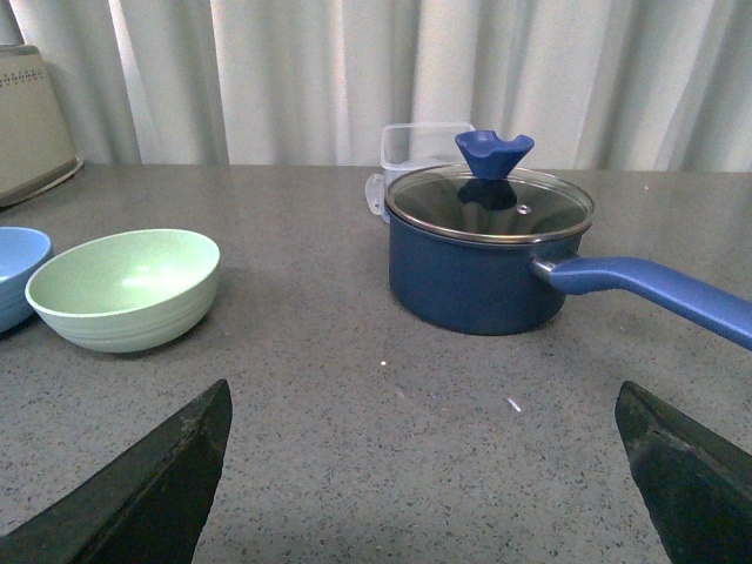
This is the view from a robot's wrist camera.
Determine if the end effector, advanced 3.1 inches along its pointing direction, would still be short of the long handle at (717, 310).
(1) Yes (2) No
1

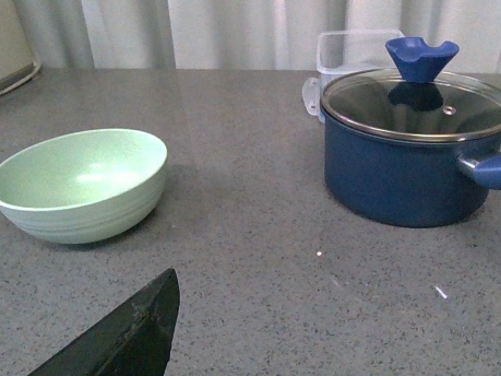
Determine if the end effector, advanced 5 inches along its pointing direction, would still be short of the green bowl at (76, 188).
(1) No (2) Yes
2

